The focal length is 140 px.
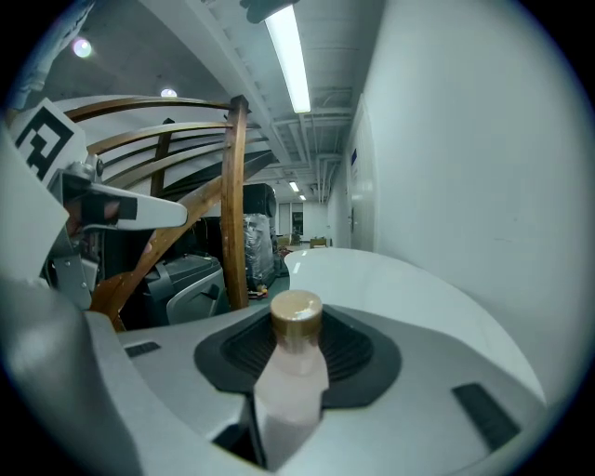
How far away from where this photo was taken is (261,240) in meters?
1.679

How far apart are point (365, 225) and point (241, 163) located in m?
1.274

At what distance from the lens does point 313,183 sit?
3687mm

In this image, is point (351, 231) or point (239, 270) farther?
point (351, 231)

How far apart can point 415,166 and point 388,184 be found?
0.272 meters

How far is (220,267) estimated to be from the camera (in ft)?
2.937

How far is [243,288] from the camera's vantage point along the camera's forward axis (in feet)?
3.978

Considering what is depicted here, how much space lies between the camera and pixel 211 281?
0.787 m

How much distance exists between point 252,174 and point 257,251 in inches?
38.14

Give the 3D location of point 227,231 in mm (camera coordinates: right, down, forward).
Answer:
(-602, -53, 1118)

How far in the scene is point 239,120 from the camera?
101.5 cm

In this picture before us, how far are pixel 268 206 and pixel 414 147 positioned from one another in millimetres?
2214

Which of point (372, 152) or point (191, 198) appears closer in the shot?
point (191, 198)

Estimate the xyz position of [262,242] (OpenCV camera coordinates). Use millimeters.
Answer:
(-439, 61, 1699)

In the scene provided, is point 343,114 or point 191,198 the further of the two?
point 343,114

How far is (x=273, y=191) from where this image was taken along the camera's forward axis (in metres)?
2.597

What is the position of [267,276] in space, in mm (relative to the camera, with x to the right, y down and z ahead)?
(-408, 519, 1791)

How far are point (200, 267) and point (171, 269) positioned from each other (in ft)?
0.557

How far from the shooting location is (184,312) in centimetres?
58.7

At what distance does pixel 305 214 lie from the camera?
4.503 meters

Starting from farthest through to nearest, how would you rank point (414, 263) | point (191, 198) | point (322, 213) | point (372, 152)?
point (322, 213) > point (372, 152) > point (191, 198) > point (414, 263)

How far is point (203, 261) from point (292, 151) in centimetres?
266.2

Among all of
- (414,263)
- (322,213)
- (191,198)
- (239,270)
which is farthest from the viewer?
(322,213)
